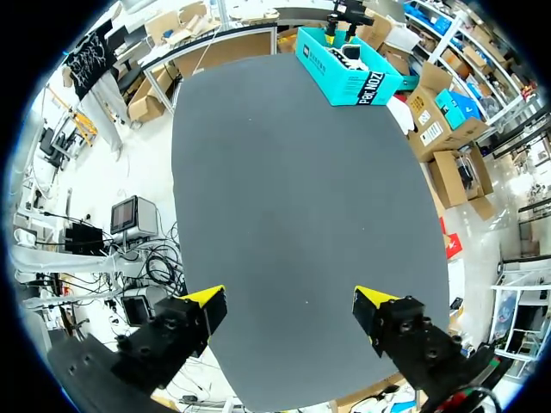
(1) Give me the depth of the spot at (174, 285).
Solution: 36.6 in.
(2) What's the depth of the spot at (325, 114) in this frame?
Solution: 17.4 in from the camera.
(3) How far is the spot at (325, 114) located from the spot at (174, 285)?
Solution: It comes to 47.0 in.
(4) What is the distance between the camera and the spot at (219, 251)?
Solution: Roughly 14.3 in from the viewpoint.
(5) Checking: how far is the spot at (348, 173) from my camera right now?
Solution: Approximately 16.1 in.
